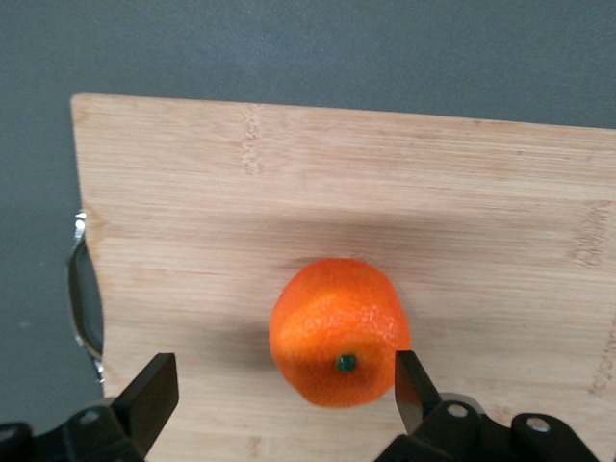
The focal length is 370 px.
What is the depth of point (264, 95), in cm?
19.4
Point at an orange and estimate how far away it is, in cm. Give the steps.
Pixel: (339, 330)
Endpoints: (305, 267), (372, 401)
Apparent span = sqrt((372 - 305)^2 + (401 - 267)^2) = 150 px
Actual span: about 7.0 cm
Distance = focal length * actual span / apparent span = 370 * 7.0 / 150 = 17.3 cm
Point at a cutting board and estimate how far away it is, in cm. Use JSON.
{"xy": [289, 183], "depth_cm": 19.5}
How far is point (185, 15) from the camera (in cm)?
18.5
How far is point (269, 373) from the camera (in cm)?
22.8
